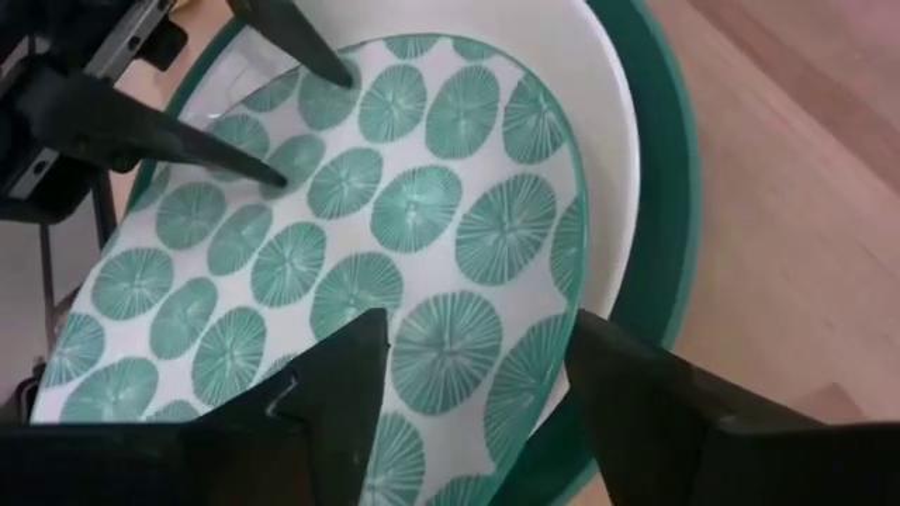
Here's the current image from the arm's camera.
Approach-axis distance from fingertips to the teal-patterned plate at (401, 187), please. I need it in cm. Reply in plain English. 8.1 centimeters ahead.
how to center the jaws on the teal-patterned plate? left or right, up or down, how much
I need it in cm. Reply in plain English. You'd go 3.0 centimeters left and 1.6 centimeters up.
